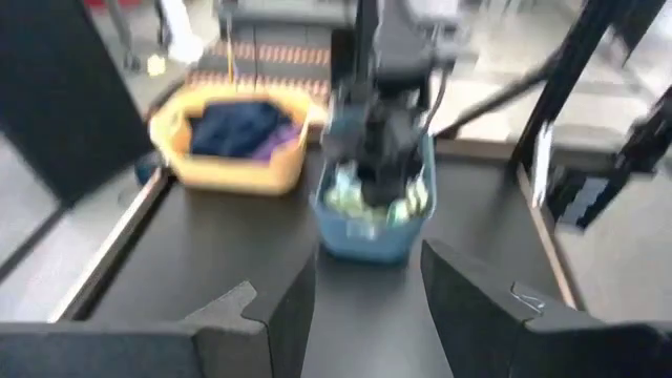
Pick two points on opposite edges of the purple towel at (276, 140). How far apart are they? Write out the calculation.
Real span: about 9.2 cm
Edge pixels: (255, 159), (294, 126)
Span in pixels = sqrt((294 - 255)^2 + (159 - 126)^2) = 51 px
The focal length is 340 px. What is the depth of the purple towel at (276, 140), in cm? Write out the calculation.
Depth = focal length * real span / span in pixels = 340 * 9.2 / 51 = 61.3 cm
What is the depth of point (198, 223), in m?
0.602
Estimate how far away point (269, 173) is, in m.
0.609
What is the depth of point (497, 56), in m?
3.025
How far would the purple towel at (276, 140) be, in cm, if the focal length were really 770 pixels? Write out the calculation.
Depth = focal length * real span / span in pixels = 770 * 9.2 / 51 = 138.9 cm
